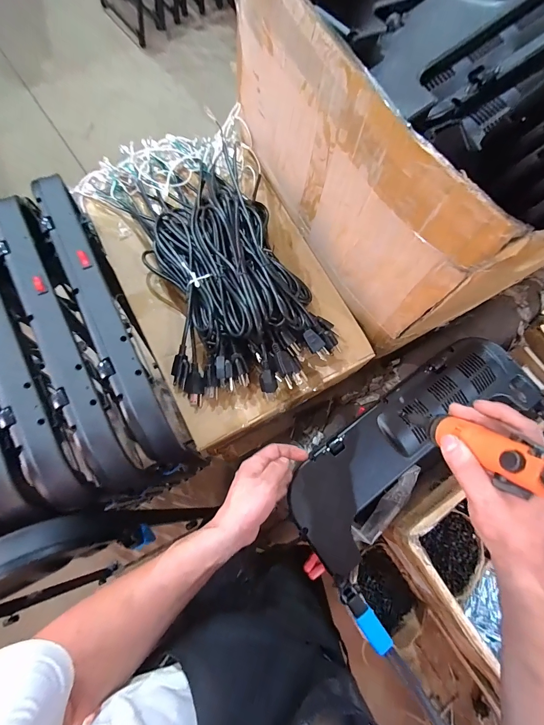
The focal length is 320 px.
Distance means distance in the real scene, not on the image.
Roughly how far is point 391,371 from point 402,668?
0.462 meters

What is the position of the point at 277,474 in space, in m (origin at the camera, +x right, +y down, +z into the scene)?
(0.008, 0.154, 0.444)

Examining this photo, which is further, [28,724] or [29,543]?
[29,543]

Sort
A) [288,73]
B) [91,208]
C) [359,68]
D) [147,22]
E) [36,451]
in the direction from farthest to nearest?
[147,22]
[91,208]
[288,73]
[36,451]
[359,68]

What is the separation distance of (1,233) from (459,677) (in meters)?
1.179

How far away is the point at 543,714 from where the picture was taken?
0.271m

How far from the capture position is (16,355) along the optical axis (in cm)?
41.5

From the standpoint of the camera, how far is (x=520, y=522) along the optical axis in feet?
0.959

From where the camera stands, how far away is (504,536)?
29.4cm

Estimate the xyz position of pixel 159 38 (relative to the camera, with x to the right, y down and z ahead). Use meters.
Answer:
(-0.703, -2.032, 2.023)

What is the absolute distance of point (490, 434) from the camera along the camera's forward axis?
0.326 metres

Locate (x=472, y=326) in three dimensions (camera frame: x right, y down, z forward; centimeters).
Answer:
(41.2, -7.4, 66.3)

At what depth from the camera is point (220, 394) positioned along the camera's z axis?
0.538 meters

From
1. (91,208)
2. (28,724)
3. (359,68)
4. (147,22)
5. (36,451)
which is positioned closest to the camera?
(28,724)

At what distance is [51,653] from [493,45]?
779 mm

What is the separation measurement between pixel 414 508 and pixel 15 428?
66.4 cm

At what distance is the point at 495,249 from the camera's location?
1.067 ft

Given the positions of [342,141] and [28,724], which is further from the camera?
[342,141]

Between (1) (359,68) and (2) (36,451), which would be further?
(2) (36,451)

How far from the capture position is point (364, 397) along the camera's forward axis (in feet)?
2.003

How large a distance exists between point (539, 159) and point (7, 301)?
0.605 m

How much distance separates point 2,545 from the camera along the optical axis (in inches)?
14.26

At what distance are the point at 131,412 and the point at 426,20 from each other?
2.042 ft
